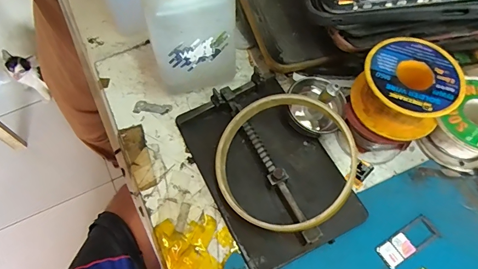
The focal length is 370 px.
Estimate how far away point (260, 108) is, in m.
0.214
